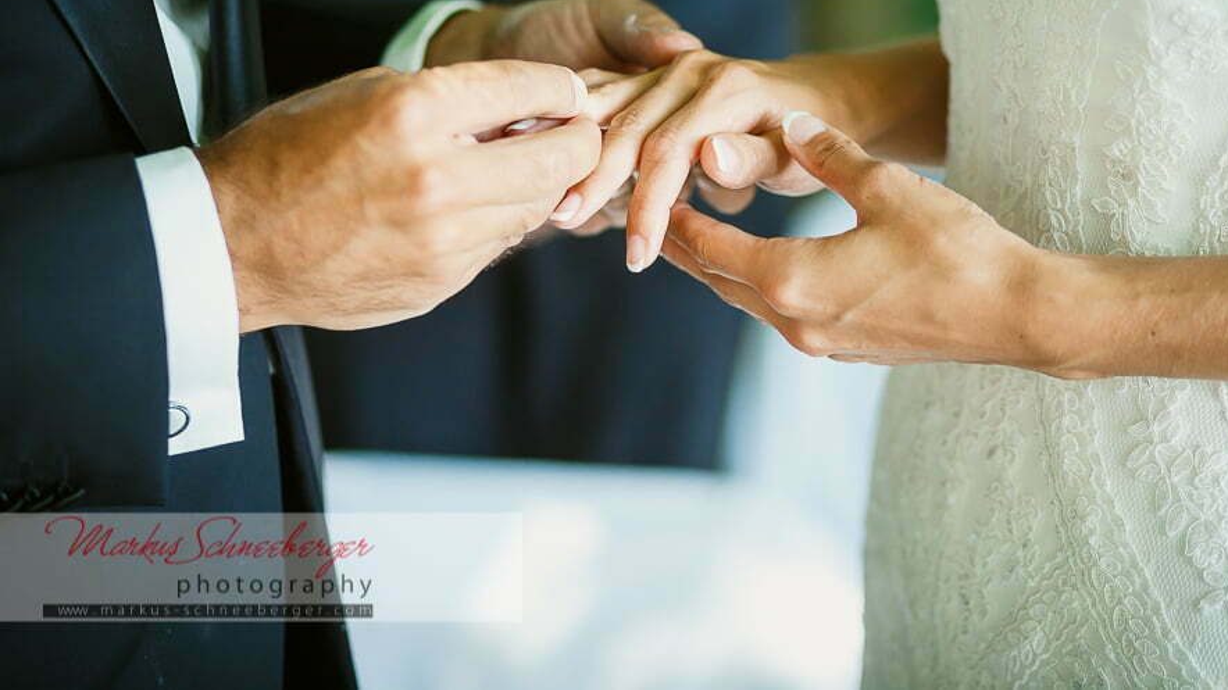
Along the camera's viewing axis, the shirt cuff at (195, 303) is 21.0 inches out.
